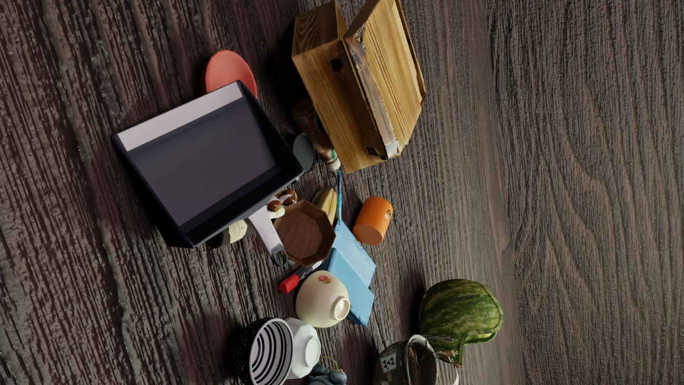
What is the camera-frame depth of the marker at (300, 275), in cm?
99.5
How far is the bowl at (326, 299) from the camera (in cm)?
99.7
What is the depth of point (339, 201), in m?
1.084
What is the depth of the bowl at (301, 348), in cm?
94.3
